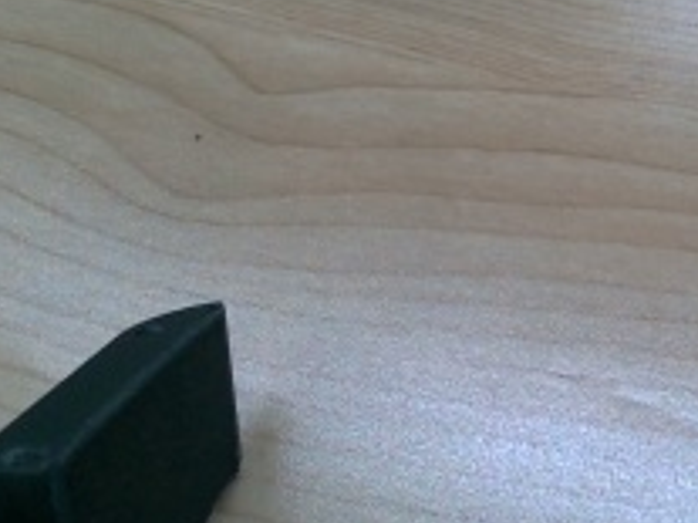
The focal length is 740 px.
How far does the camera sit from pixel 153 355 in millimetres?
78

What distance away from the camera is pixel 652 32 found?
0.133 meters

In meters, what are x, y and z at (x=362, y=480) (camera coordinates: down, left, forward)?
(0.030, -0.002, 0.099)

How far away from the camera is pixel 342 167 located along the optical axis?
12.7 cm

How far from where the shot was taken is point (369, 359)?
0.356 ft

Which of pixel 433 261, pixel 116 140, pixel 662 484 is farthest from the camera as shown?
pixel 116 140

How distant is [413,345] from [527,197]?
0.106ft

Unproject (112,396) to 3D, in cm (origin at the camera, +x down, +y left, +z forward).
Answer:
(1.2, 2.1, 7.1)

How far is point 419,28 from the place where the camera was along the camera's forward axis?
0.466 feet

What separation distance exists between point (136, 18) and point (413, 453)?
0.338ft

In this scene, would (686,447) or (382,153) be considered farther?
(382,153)

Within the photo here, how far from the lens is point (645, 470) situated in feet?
0.305

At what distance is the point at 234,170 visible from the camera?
130 mm

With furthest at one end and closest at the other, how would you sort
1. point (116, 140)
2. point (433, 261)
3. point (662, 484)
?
point (116, 140) → point (433, 261) → point (662, 484)

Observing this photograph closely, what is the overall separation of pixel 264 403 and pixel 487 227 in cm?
4.4

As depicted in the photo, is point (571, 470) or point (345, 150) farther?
point (345, 150)

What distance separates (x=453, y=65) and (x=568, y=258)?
1.78 inches

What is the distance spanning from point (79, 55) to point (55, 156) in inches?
0.95

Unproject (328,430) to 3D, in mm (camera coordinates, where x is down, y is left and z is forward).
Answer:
(24, 2, 104)

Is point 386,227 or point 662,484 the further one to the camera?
point 386,227

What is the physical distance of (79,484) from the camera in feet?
0.207

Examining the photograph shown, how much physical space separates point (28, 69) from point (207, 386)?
0.303 feet

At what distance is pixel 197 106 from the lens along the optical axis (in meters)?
0.139
